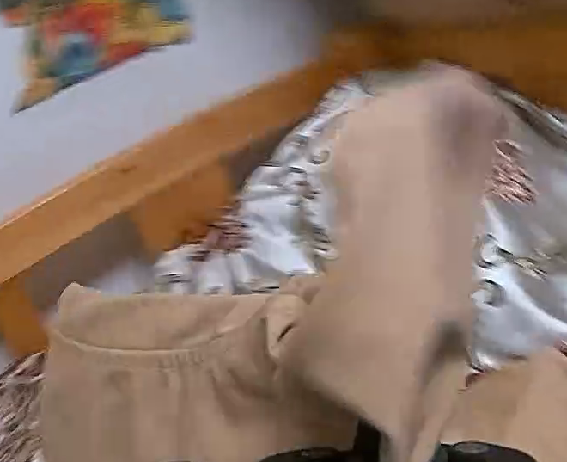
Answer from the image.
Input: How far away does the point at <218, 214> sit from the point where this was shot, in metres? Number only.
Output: 0.748
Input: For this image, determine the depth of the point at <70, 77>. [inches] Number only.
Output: 27.8
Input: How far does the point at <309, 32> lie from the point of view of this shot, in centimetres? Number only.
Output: 84.6
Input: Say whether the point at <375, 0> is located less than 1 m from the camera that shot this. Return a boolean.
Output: True
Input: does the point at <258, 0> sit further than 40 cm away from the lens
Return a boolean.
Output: True
